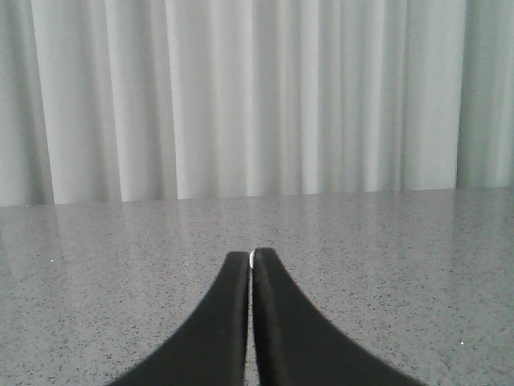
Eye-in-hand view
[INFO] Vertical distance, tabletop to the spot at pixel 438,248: 0.0 cm
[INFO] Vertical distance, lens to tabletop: 20.8 cm
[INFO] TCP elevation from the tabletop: 15.4 cm
